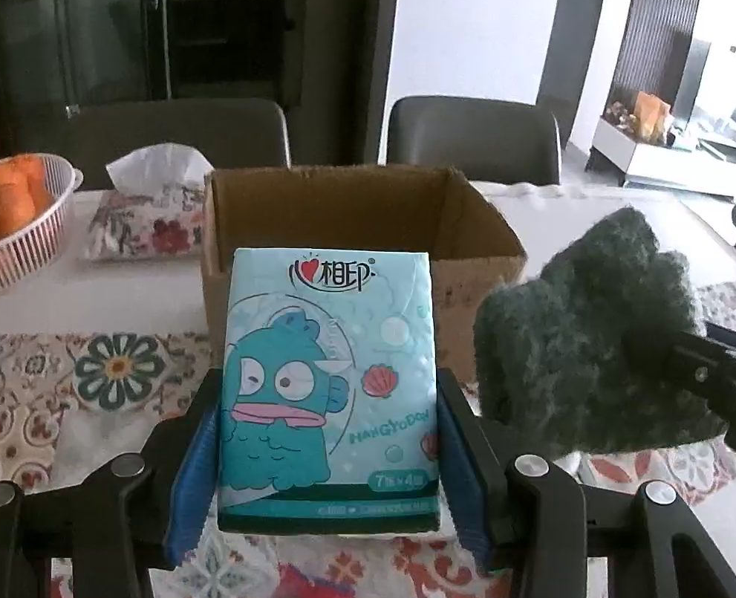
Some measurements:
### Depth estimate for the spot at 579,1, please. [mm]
2429 mm

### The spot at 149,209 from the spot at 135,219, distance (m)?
0.021 m

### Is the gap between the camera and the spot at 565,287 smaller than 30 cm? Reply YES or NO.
YES

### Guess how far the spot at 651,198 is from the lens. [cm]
81.7 cm

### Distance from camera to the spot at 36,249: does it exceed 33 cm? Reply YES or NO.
YES

